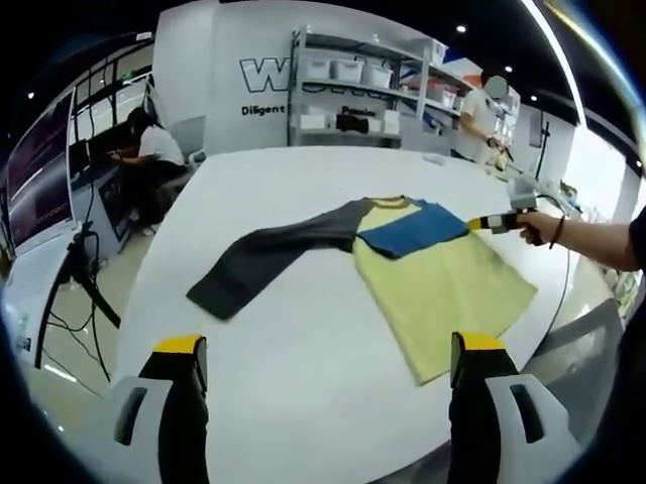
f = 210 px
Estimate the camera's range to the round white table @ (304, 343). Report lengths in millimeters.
232 millimeters.
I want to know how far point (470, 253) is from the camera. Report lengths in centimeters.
39.0 centimeters.
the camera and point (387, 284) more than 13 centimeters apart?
Yep.
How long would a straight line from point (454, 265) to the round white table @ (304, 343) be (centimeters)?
30.5 centimeters.
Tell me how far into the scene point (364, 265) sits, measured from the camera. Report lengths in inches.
13.5 inches.
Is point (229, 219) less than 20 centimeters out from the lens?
Nope.
